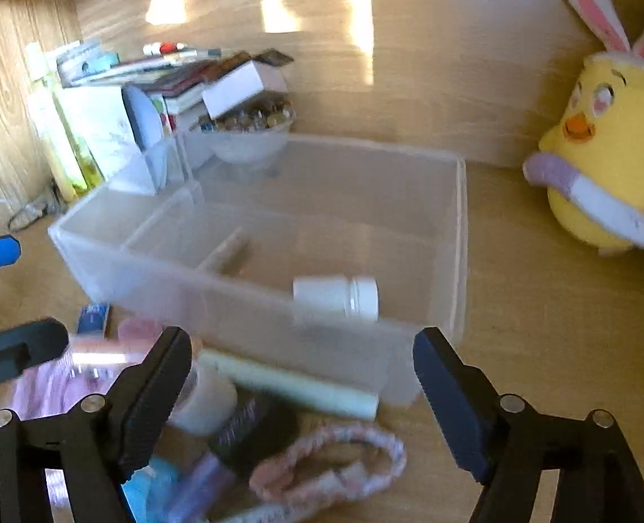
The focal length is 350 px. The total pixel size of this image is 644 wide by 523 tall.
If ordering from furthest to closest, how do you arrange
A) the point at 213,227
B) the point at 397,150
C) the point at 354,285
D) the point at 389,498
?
1. the point at 213,227
2. the point at 397,150
3. the point at 354,285
4. the point at 389,498

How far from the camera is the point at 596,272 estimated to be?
9.23 inches

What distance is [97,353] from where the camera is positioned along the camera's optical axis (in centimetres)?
16.9

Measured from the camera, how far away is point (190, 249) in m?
0.283

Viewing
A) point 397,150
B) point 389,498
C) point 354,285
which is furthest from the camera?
point 397,150

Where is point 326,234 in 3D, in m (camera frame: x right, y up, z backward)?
(0.004, 0.022, -0.288)

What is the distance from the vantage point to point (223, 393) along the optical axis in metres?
0.162

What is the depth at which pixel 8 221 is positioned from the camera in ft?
1.136

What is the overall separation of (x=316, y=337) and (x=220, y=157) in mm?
211

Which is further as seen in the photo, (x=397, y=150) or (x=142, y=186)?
(x=142, y=186)

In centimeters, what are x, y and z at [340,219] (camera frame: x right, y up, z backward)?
(1.6, 3.6, -30.0)

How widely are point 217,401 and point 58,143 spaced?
0.358m

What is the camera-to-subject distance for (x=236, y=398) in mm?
169

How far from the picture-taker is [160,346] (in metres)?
0.097

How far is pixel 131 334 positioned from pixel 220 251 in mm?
102

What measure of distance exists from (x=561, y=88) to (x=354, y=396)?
36.3 centimetres

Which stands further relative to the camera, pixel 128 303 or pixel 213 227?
pixel 213 227

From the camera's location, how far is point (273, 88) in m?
0.336

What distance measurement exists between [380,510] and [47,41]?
0.648 metres

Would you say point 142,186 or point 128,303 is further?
point 142,186

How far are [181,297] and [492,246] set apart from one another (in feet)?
0.784

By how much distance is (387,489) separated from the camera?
145mm

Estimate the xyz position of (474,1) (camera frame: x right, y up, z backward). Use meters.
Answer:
(0.157, 0.253, -0.250)
